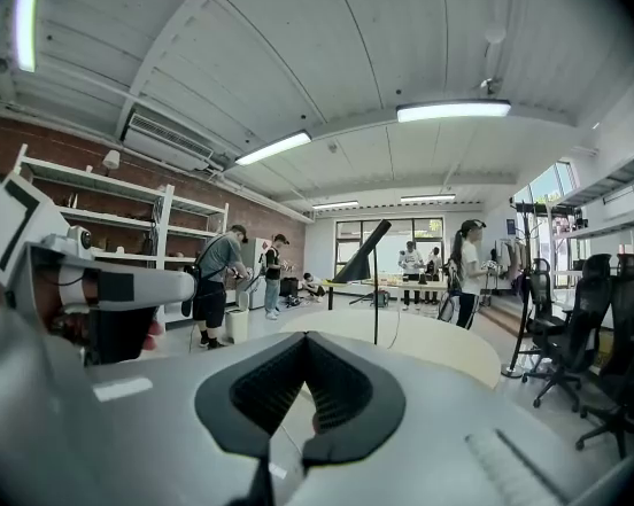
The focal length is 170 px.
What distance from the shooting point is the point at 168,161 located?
5.992 feet

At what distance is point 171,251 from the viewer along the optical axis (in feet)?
6.786

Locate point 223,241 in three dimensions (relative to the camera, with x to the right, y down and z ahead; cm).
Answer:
(-84.2, -10.2, 143.3)

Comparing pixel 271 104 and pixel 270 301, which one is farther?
pixel 270 301

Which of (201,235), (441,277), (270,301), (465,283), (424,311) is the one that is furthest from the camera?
(441,277)

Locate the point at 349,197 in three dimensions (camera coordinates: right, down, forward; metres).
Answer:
(0.804, -1.337, 4.075)

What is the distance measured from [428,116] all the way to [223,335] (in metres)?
3.095

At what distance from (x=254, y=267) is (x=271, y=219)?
1.562m

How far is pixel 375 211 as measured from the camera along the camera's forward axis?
452.4cm

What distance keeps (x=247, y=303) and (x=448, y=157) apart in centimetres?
342.7

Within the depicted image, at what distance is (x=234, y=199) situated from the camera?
3133 millimetres

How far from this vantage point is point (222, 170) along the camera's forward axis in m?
2.469

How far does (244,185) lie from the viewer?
3328 mm

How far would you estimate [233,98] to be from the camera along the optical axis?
1.280 metres

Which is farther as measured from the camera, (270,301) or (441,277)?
(441,277)

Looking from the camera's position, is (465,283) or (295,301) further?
(295,301)

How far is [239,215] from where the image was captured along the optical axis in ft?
10.646

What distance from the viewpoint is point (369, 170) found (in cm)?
276.7

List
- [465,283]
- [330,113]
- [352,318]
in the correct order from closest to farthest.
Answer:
1. [352,318]
2. [465,283]
3. [330,113]

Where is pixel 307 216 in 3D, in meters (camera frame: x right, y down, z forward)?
(-0.288, -1.105, 5.116)

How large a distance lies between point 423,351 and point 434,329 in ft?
0.839

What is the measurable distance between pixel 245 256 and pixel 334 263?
101.45 inches

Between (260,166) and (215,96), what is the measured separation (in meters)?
1.482
